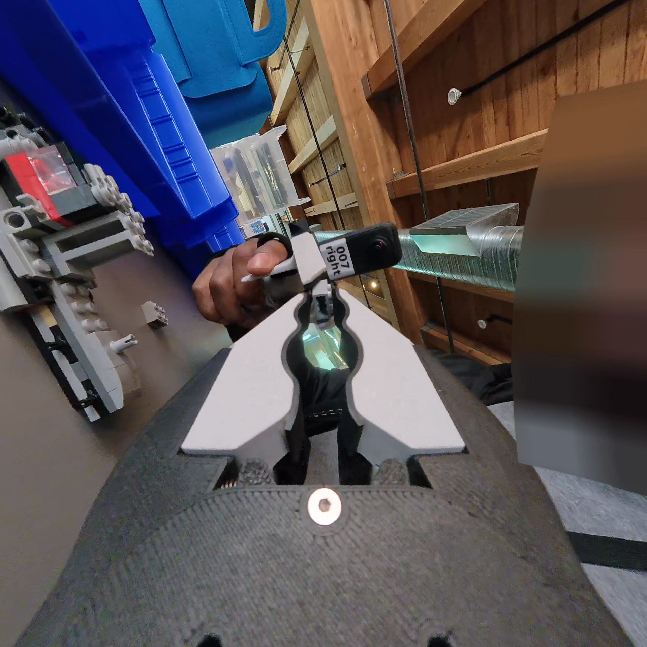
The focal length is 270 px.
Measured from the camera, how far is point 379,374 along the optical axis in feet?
0.277

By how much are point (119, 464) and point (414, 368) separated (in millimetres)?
81

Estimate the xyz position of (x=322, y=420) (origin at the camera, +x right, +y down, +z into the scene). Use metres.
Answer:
(-0.001, 0.119, 0.333)

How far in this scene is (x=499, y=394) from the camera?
0.320m

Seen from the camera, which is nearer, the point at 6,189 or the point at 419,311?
the point at 6,189

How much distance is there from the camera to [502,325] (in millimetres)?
3443

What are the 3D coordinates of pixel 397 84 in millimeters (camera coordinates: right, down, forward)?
(905, -2912, 3306)

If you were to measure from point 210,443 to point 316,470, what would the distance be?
0.236m

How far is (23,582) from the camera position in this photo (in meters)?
0.069

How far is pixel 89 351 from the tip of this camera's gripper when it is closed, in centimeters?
10.7

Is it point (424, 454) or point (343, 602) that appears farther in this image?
point (424, 454)

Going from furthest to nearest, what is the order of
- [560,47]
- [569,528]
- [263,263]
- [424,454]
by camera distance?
[560,47] > [569,528] > [263,263] > [424,454]

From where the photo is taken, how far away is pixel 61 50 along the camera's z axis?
6.05 inches

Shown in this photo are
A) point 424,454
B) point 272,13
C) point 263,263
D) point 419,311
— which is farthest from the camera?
point 419,311

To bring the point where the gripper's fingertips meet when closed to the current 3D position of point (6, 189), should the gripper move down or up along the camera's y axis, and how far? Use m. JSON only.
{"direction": "up", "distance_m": 0.033}

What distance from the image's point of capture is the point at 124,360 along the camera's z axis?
0.387 feet

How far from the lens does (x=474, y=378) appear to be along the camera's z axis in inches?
14.00

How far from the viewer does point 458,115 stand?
2.749 metres

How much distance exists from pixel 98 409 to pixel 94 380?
0.039 feet

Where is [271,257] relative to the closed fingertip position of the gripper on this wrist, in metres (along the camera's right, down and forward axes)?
(-0.035, -0.028, 0.029)

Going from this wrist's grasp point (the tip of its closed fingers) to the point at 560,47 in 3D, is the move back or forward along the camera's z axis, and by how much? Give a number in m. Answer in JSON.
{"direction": "forward", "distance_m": 1.708}

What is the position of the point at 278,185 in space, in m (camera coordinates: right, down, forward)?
(-0.281, -0.864, 1.694)

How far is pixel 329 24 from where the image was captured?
3.126 m

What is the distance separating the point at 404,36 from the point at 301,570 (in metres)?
3.810

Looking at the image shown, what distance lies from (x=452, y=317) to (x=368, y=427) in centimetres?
467.3

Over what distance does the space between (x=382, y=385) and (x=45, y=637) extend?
76 mm

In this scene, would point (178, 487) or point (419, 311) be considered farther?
point (419, 311)
